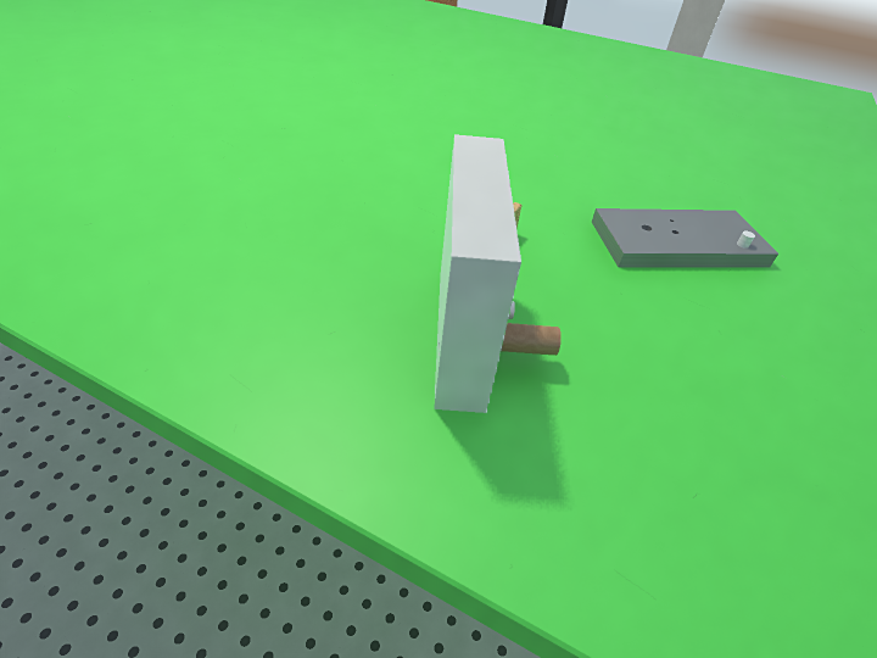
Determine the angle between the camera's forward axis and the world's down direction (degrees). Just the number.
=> 47
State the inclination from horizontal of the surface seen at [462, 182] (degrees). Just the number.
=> 0
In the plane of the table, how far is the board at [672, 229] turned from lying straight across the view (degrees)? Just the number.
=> 6
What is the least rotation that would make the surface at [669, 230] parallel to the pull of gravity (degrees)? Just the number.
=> 88
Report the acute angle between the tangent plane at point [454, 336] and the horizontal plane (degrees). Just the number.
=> 90
